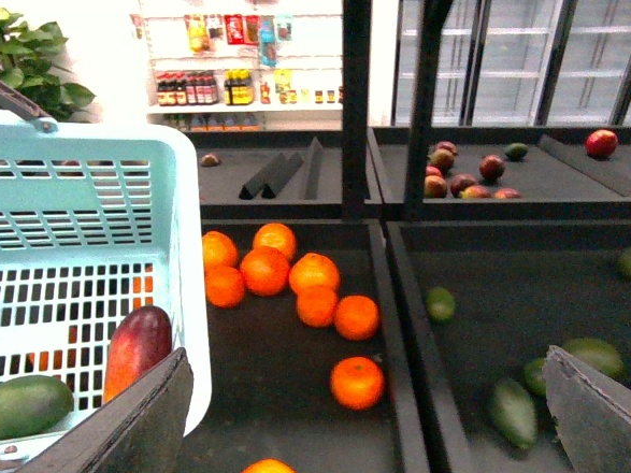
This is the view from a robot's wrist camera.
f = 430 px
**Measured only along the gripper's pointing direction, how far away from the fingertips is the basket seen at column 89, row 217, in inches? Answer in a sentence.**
For the fingertips to be even with the basket seen at column 89, row 217, the arm must advance 13.5 inches.

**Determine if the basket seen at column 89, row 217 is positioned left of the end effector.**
Yes.

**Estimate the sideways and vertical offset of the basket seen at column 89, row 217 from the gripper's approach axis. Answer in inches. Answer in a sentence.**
Aligning the claw with the basket seen at column 89, row 217 in the gripper's own frame takes 10.2 inches to the left and 4.6 inches down.

